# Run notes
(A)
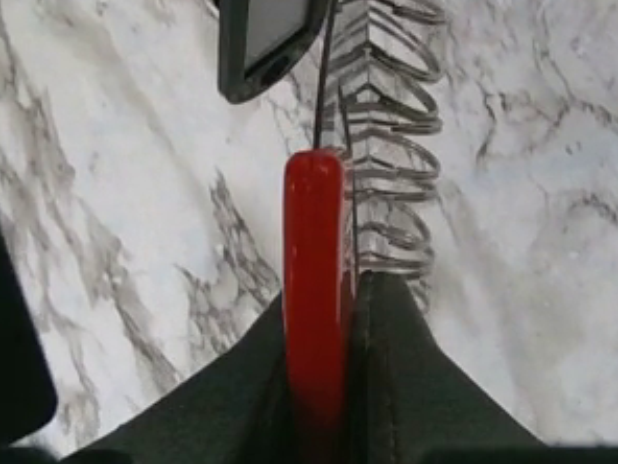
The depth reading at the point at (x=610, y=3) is 30.5 cm.
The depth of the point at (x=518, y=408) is 36.3 cm.
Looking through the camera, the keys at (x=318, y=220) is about 9.5 cm away.
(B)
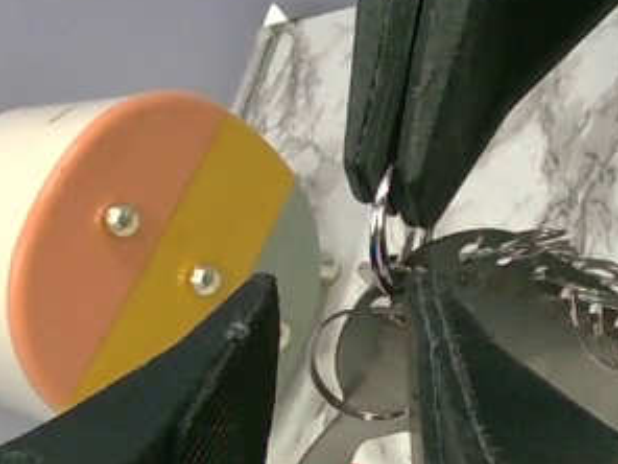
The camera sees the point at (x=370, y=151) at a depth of 14.2 cm.
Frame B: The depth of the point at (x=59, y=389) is 54.5 cm.
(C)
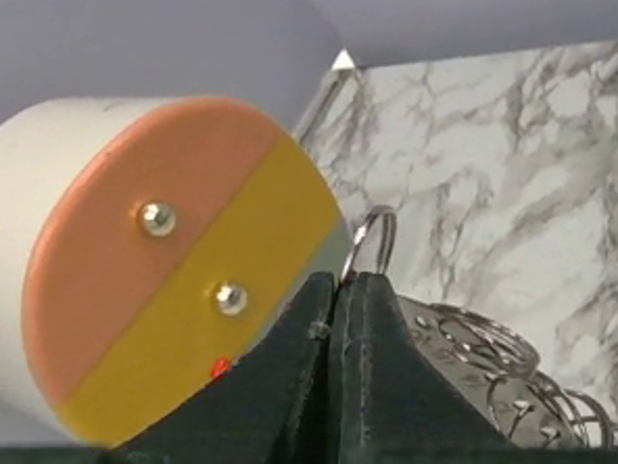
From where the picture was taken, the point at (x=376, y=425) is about 8.4 cm away.
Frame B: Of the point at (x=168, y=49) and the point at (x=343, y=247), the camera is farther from the point at (x=168, y=49).
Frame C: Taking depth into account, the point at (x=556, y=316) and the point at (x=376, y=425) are 54.4 cm apart.
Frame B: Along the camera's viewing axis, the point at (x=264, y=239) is 64.4 cm out.
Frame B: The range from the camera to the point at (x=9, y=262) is 53.1 cm.
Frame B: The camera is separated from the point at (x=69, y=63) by 79.6 cm.
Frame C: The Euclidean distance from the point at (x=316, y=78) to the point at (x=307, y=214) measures 39.4 cm.
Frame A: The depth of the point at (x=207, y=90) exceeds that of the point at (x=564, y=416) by 6.8 cm.
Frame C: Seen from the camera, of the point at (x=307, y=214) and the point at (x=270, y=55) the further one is the point at (x=270, y=55).
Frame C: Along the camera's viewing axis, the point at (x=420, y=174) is 77.8 cm out.
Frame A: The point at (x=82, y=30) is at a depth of 45.8 cm.
